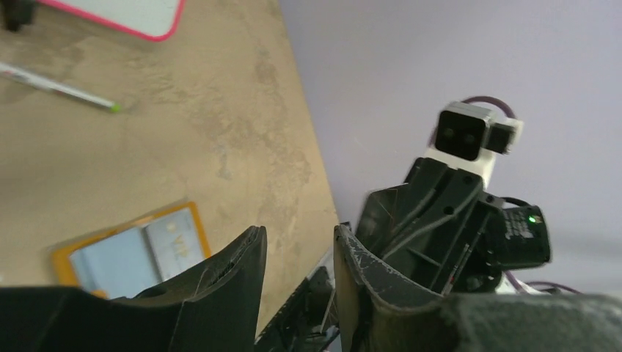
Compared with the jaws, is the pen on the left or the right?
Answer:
left
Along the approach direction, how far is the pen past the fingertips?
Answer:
16.9 cm
